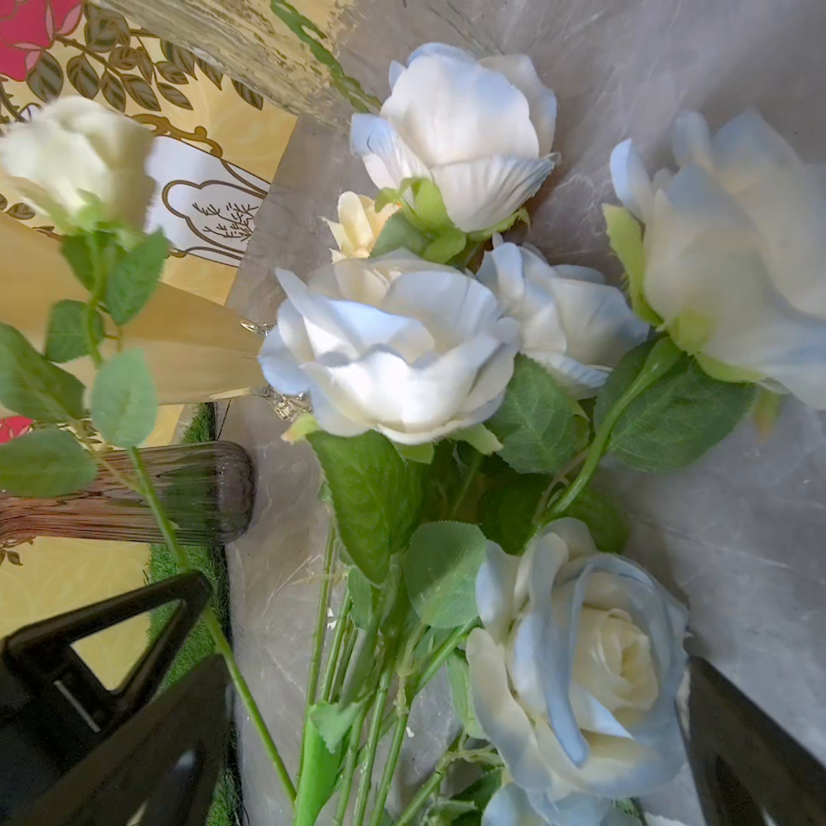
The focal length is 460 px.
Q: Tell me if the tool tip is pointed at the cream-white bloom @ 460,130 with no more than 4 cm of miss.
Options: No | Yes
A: No
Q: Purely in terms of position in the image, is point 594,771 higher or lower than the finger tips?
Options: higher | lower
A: lower
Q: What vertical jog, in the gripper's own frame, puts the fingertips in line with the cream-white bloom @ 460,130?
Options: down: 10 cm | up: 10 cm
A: up: 10 cm
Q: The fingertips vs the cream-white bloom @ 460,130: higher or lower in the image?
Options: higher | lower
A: lower
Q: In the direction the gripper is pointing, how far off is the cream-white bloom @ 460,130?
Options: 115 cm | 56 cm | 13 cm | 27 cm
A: 13 cm
